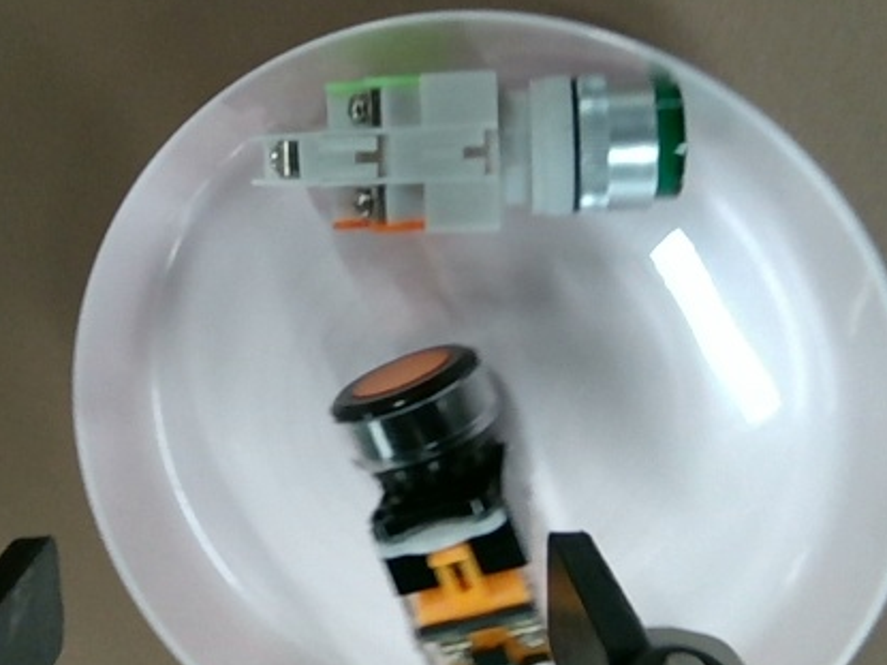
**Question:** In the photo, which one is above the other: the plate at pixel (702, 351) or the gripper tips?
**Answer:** the plate at pixel (702, 351)

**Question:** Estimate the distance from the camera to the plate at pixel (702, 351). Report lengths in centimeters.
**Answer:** 18.2

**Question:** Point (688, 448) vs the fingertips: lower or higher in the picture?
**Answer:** higher

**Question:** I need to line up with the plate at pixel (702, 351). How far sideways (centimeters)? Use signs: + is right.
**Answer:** +8.7

